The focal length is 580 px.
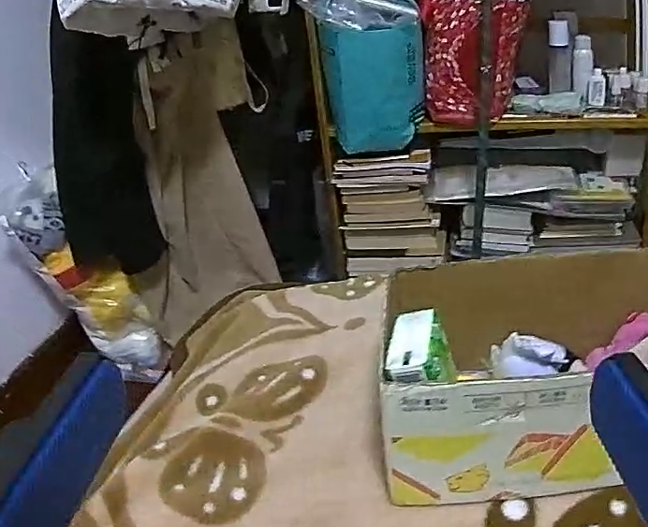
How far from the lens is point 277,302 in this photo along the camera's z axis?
655mm

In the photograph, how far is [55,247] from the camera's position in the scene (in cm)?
104.1

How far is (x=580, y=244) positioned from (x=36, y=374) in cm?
122.9

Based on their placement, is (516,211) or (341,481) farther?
(516,211)

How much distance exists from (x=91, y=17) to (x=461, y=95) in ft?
2.214

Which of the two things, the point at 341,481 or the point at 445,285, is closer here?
the point at 341,481

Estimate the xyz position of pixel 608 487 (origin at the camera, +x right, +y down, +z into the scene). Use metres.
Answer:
(0.191, 0.160, 0.344)

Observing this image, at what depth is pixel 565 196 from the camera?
1108 mm

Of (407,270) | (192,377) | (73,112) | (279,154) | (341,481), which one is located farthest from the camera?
(279,154)

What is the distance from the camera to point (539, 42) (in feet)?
3.499

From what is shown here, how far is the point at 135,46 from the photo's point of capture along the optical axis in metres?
0.904

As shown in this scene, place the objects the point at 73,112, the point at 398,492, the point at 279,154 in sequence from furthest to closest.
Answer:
the point at 279,154 > the point at 73,112 > the point at 398,492

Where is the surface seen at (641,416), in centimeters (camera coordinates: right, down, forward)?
(5.4, 2.8, 8.6)

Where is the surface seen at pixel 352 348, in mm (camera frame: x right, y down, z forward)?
(26, 81, 542)

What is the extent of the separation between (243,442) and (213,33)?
2.775ft

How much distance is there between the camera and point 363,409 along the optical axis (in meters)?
0.465

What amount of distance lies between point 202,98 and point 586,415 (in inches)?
36.74

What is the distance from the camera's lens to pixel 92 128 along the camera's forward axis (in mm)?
944

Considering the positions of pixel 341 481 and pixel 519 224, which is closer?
pixel 341 481

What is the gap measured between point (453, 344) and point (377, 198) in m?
0.731

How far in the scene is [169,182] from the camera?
1.096m

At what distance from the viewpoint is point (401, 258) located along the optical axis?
4.029 ft

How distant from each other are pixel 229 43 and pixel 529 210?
69.9 cm
